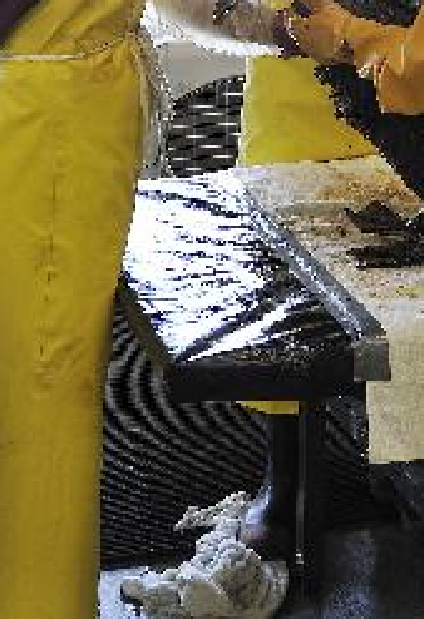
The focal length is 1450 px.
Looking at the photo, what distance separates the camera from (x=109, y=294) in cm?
222

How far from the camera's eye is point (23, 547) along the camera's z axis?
2.24 metres

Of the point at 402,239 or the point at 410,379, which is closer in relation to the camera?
the point at 410,379

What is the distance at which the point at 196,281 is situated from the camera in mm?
2253

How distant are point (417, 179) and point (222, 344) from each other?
1.72 ft

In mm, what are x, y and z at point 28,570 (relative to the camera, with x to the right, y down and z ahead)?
(-275, 393, 2254)

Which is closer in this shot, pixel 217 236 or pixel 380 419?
pixel 380 419

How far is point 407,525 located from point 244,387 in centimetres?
137

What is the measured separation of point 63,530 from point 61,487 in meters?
0.07

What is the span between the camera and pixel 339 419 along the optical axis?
11.3 feet

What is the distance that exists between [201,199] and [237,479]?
0.98m

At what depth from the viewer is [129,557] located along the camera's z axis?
313cm

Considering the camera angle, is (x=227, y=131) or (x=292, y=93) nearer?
(x=292, y=93)

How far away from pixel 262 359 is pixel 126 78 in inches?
20.9

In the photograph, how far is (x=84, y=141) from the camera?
7.01ft

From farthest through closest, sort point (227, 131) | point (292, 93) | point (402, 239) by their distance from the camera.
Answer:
point (227, 131)
point (292, 93)
point (402, 239)

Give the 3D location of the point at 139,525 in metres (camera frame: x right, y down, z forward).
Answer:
(-0.16, 0.47, 3.25)

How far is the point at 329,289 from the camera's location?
6.96ft

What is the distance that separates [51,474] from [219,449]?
141cm

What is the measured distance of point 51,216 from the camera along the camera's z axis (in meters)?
2.13

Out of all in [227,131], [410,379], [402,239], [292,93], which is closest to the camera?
[410,379]

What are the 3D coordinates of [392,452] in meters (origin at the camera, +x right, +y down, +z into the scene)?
(0.25, 0.20, 2.00)

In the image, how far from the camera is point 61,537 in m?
2.26
